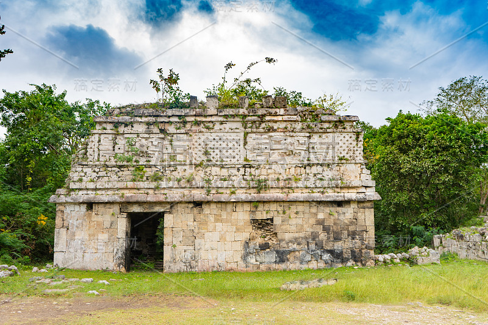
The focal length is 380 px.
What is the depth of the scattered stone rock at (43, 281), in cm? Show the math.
Edge pixels: (35, 281), (52, 280)
Real size ≈ 39.3 cm
Size in pixels = sqrt((52 - 35)^2 + (281 - 280)^2) = 17 px
Depth = focal length * real size / size in pixels = 380 * 39.3 / 17 = 878.5 cm
